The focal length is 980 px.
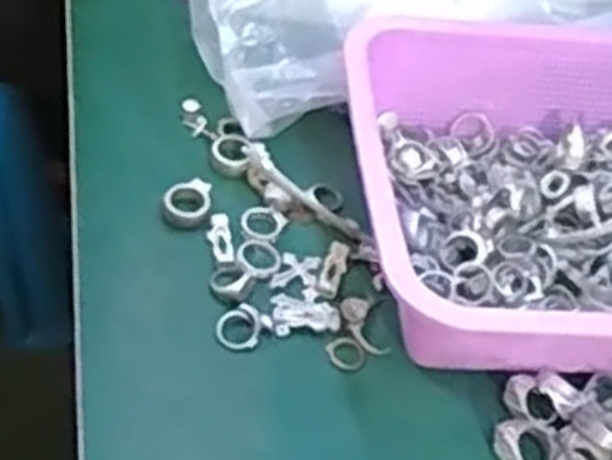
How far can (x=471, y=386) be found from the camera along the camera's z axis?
19.88 inches

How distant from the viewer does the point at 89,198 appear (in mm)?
540

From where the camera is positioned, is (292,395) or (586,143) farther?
(586,143)

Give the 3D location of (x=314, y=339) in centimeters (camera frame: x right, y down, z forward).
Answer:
(0.3, 5.6, 50.6)

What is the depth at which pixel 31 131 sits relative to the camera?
1.088 meters

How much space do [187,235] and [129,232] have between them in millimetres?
32

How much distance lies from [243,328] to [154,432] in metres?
0.074

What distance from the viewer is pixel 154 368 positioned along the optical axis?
0.478 m

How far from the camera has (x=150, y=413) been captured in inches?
18.26

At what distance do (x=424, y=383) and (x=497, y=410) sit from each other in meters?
0.037

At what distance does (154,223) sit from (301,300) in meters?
0.093

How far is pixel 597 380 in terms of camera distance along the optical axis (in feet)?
1.675

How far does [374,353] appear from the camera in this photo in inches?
20.05

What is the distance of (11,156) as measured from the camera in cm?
110.4

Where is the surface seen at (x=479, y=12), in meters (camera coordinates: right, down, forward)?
(0.100, -0.127, 0.591)

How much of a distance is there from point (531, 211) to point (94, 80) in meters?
0.277

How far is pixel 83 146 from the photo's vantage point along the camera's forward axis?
0.564 meters

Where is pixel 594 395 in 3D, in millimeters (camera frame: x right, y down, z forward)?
(142, 82, 499)

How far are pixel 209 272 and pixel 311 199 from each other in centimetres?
8.1
